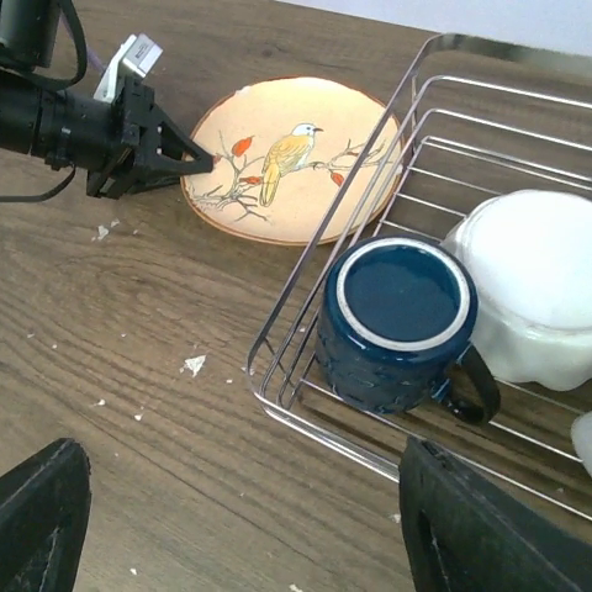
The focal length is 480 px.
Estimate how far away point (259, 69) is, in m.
0.53
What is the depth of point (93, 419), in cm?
36.8
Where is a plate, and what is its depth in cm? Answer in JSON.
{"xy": [286, 138], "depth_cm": 45.8}
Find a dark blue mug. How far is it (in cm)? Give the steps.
Position in the image: (400, 307)
Edges: (320, 317), (472, 333)
Apparent size = sqrt((472 - 320)^2 + (333 - 317)^2) = 153 px
Real size ≈ 7.8 cm
Distance from the camera = focal length * real size / apparent size = 480 * 7.8 / 153 = 24.5 cm
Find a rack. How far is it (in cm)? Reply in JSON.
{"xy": [470, 151], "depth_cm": 43.8}
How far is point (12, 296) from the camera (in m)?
0.43
